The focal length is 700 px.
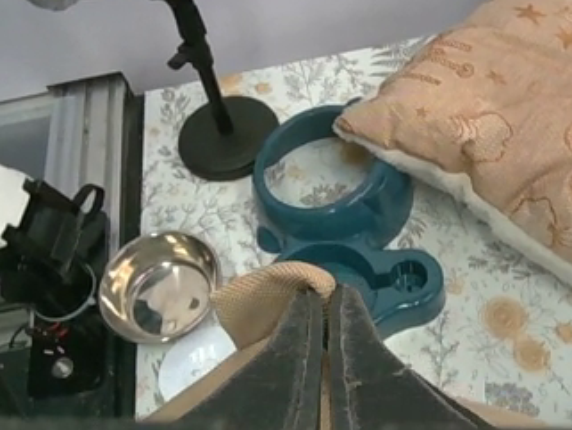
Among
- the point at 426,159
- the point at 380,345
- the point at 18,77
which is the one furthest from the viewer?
the point at 18,77

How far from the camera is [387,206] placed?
648 mm

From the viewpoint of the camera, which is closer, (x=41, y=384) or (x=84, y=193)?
(x=41, y=384)

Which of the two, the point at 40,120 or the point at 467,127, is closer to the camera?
the point at 467,127

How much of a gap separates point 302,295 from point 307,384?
47 mm

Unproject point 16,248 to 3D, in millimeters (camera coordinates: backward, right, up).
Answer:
(-576, -215, -27)

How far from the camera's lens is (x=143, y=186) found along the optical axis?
2.538ft

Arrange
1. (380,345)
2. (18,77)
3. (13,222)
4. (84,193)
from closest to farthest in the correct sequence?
(380,345) < (13,222) < (84,193) < (18,77)

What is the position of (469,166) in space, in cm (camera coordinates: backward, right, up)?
(-60.3, 16.1, 4.2)

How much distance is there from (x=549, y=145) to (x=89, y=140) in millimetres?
518

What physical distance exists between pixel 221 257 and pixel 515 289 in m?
0.28

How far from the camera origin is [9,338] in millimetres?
692

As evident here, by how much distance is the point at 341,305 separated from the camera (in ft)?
0.43

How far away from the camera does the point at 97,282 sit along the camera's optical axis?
2.295ft

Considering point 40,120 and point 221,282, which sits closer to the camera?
point 221,282

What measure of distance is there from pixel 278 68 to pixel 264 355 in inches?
30.03

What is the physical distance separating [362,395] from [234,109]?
0.72 metres

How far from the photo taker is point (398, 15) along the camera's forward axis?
85.4 centimetres

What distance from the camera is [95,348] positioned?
2.174ft

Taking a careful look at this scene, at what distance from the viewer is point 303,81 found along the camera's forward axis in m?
0.82

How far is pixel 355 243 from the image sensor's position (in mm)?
638

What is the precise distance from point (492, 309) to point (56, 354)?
40.3 cm

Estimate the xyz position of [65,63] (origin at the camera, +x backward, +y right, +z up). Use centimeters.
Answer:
(-86.0, -26.5, 18.2)
